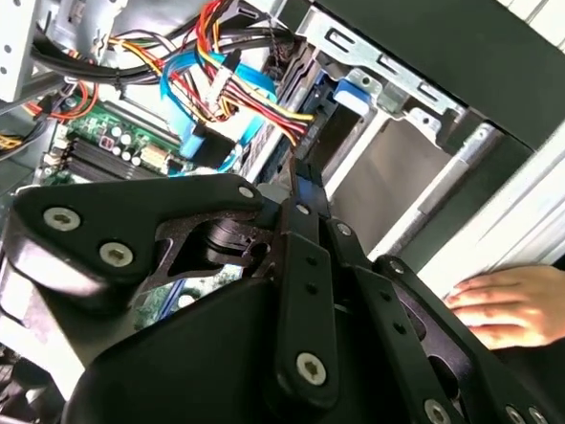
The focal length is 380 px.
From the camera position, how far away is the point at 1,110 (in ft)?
0.715

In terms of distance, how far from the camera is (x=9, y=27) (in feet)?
0.502

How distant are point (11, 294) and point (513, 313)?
439 mm

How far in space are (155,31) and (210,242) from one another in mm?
258

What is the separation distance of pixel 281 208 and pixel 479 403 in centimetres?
7.4

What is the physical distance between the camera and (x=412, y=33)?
0.486 feet

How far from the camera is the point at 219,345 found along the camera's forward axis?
7.0 centimetres

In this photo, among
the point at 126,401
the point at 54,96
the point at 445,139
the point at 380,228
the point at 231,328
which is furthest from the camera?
the point at 54,96

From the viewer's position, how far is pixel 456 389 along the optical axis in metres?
0.096

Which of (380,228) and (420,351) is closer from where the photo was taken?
(420,351)

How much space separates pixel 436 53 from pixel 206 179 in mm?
109

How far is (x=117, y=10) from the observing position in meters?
0.240

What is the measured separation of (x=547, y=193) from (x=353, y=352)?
396mm

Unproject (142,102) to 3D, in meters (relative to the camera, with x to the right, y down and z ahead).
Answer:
(-0.121, -0.094, 0.324)

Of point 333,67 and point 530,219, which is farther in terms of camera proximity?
point 530,219

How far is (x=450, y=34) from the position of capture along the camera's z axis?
0.488ft

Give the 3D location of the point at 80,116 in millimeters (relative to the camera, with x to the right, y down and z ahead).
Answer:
(-162, -77, 299)

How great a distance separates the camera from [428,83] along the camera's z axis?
162 millimetres

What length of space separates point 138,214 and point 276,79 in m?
0.231

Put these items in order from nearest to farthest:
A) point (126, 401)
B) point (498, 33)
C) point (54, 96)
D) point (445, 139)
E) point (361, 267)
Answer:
point (126, 401) → point (361, 267) → point (498, 33) → point (445, 139) → point (54, 96)

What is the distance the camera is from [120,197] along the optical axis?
8.4 cm

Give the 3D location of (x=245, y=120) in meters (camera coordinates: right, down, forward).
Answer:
(-0.033, -0.080, 0.330)

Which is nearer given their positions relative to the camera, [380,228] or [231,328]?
[231,328]
